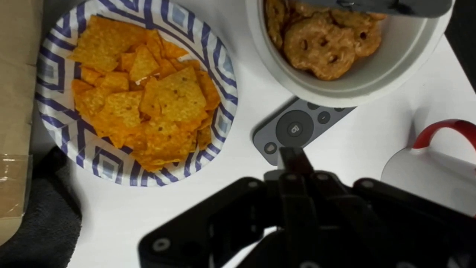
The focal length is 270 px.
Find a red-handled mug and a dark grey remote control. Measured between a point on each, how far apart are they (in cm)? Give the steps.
Red-handled mug: at (433, 175), depth ~ 24.8 cm
Dark grey remote control: at (303, 119), depth ~ 26.4 cm
Difference across the image ~ 12.6 cm
Depth difference = 26.4 - 24.8 = 1.6 cm
Straight-line distance = sqrt(difference across the image**2 + depth difference**2) = sqrt(12.6**2 + 1.6**2) = 12.7 cm
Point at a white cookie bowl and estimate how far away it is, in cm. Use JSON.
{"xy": [377, 75], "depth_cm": 22.0}
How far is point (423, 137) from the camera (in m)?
0.27
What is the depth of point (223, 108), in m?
0.22
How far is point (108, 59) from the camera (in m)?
0.21
